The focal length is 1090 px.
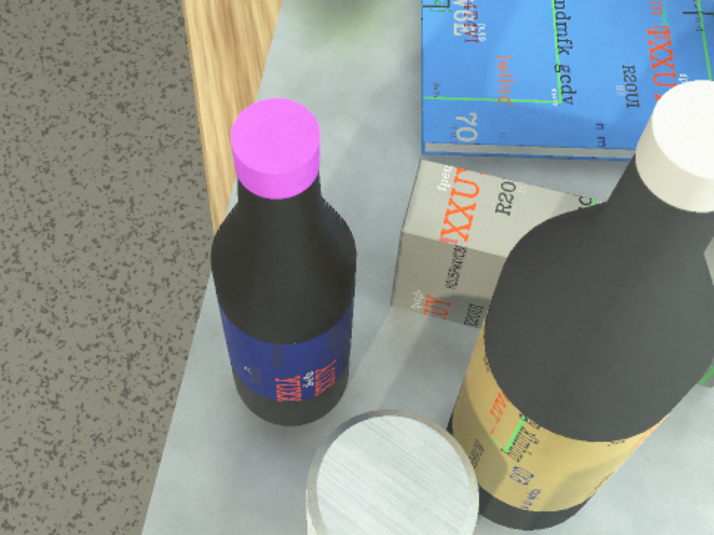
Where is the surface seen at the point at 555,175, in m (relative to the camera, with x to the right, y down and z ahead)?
(0.111, -0.052, 0.626)

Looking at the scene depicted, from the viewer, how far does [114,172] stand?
1.407 meters

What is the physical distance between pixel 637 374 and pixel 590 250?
47 mm

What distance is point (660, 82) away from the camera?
63.9 cm

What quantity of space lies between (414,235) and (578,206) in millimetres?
78

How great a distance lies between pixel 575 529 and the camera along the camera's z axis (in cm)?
54.4

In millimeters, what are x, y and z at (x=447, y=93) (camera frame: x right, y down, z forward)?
(52, -100, 632)

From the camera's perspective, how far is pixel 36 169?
4.610 feet

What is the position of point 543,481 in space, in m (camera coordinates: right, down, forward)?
(0.075, 0.087, 0.460)

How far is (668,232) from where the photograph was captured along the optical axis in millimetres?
308

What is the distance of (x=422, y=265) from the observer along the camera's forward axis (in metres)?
0.535

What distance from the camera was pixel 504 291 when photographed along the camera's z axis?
386 mm

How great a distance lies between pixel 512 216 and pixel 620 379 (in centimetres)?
16.2

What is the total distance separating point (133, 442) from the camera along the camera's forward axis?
4.125 feet

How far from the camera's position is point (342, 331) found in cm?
47.7
